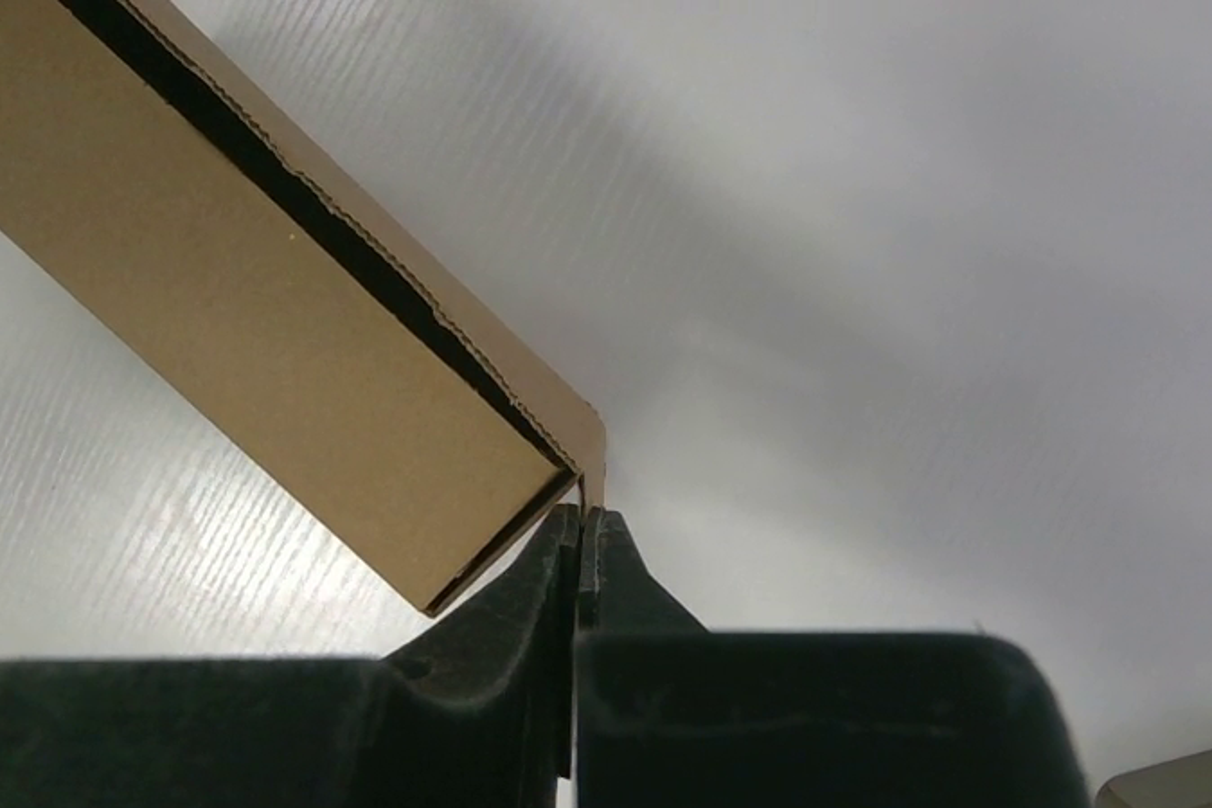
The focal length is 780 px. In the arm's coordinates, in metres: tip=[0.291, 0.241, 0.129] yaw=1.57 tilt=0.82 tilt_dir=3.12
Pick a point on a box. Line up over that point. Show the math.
Box: pixel (256, 342)
Where the gripper would land: (596, 465)
Gap right in the picture ~ -0.073 m
Gap up in the picture ~ 0.036 m
Picture right, in the arm's axes = (cos(yaw), sin(yaw)) = (cos(1.57), sin(1.57)) = (0.001, 1.000)
Picture up, in the arm's axes = (-sin(yaw), cos(yaw)) = (-1.000, 0.001)
Move = gap right * picture right + gap up * picture up = -0.073 * (0.001, 1.000) + 0.036 * (-1.000, 0.001) = (-0.036, -0.073) m
New position = tip + move = (0.291, 0.241) + (-0.036, -0.073) = (0.255, 0.168) m
Length of the move = sqrt((-0.036)**2 + (-0.073)**2) = 0.081 m
Lined up before the move (within 0.02 m)? 0.081 >= 0.02, so no
